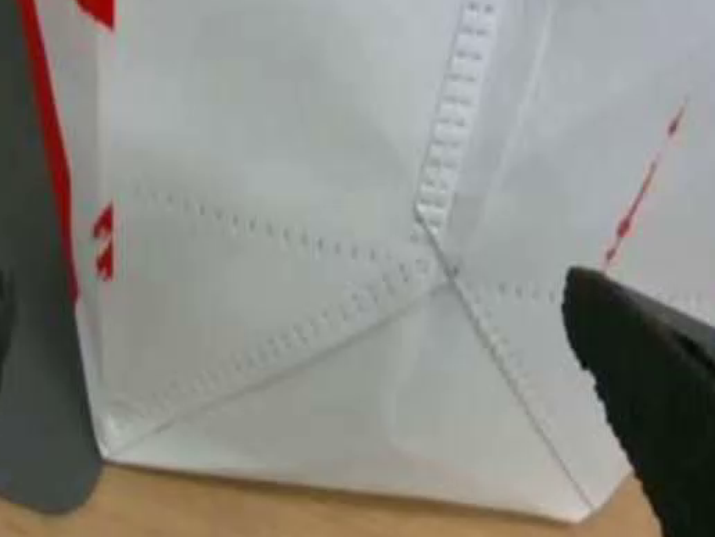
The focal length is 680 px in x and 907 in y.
[request] The spot at (169, 179) — depth in meters? Just the number.
[reply] 0.188
[request] The spot at (304, 280) — depth in meters? Just the number.
[reply] 0.203
[request] The spot at (110, 217) — depth in meters? Just the number.
[reply] 0.196
